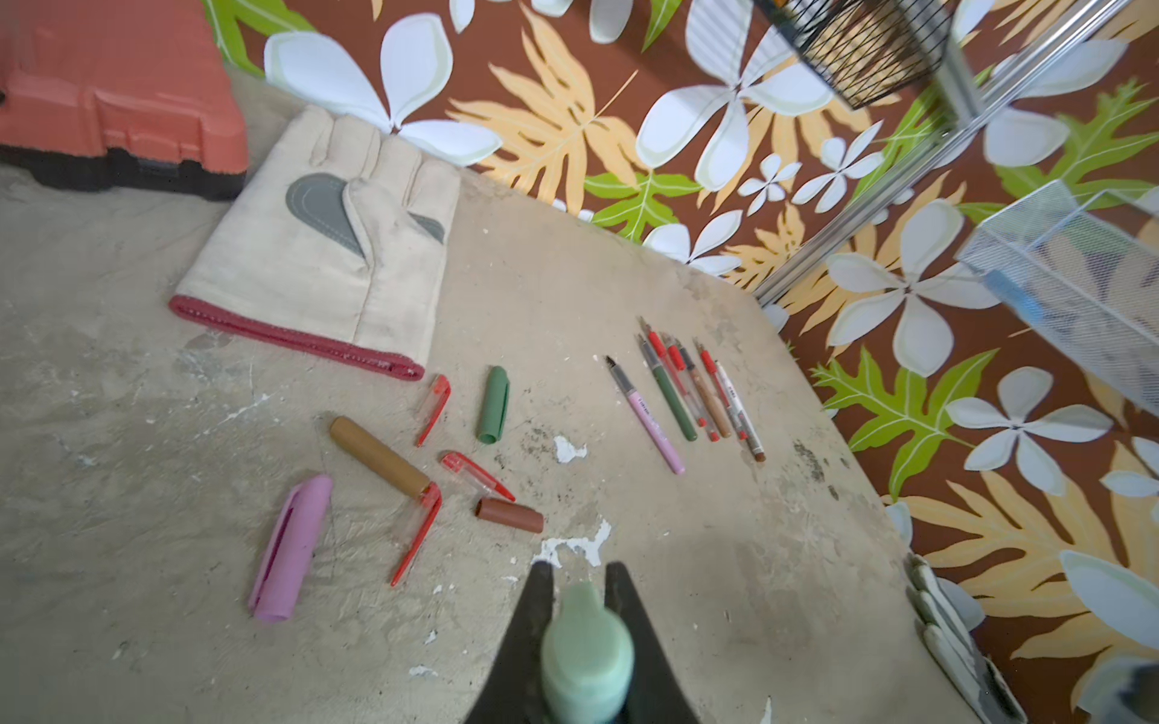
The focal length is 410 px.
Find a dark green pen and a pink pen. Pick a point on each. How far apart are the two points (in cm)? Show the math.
Dark green pen: at (649, 353), depth ≈ 44.7 cm
Pink pen: at (617, 373), depth ≈ 39.3 cm
Gap across the image ≈ 4.5 cm
Depth gap = 44.7 − 39.3 = 5.4 cm
Distance = √(gap across the image² + depth gap²) = √(4.5² + 5.4²) = 7.0 cm
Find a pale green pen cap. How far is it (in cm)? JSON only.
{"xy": [589, 654], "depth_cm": 5.7}
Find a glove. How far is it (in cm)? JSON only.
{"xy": [316, 273], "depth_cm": 26.3}
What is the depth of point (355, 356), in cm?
24.9
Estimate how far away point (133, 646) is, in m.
0.146
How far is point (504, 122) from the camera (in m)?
0.473
